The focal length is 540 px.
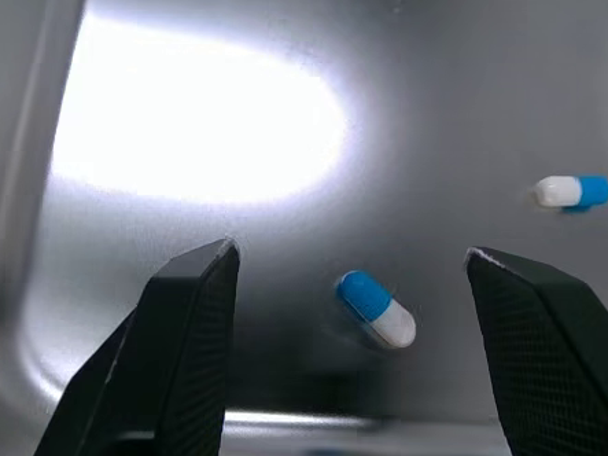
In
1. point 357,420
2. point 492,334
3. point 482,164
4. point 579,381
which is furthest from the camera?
point 482,164

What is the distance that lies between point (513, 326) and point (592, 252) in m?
0.073

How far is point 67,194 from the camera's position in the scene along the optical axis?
0.392 feet

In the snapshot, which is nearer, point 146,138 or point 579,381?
point 579,381

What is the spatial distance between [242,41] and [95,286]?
0.069 metres

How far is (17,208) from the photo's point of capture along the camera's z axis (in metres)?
0.116

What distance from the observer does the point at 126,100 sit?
12.7cm

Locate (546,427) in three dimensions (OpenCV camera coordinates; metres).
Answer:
(0.032, 0.027, 0.070)

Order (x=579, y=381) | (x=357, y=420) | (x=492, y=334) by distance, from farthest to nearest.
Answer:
(x=357, y=420) → (x=492, y=334) → (x=579, y=381)

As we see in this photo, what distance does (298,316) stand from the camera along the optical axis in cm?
12.1

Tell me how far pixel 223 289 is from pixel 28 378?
4.7 cm

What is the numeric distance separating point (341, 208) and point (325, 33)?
0.048 m

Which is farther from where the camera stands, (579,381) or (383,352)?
(383,352)

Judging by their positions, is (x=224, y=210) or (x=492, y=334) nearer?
(x=492, y=334)

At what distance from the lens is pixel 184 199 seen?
0.123m

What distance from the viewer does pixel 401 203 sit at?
5.20 inches

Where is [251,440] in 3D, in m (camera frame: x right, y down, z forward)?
(-0.011, 0.044, 0.113)

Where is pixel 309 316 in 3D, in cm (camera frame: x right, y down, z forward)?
(0.1, 2.0, 12.2)

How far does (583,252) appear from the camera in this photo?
139 mm

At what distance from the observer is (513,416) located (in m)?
0.083

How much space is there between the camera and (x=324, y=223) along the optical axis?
128 millimetres

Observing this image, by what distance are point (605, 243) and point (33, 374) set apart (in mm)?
141

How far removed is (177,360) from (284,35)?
0.099 m
